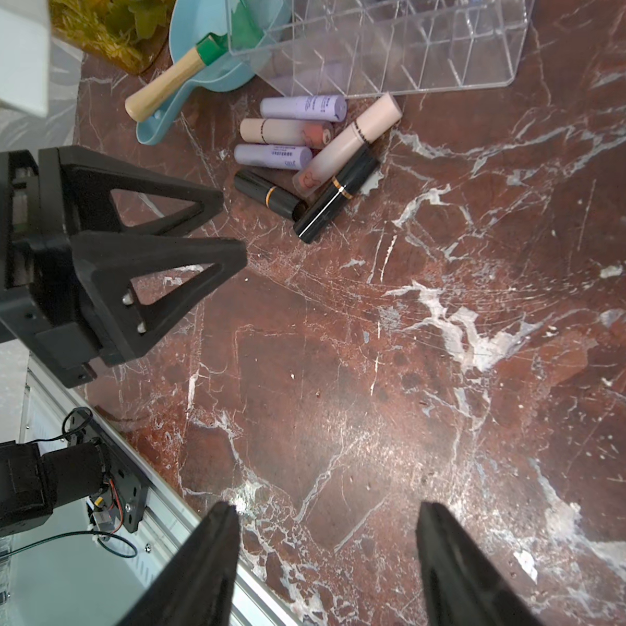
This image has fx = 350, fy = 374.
Would you disagree or agree that, from the camera's view, the wooden handle is not on the gripper's right? Answer: agree
To come at the wooden handle from its side facing the gripper, should you approach it from its right or left, in the camera's view? Answer: right
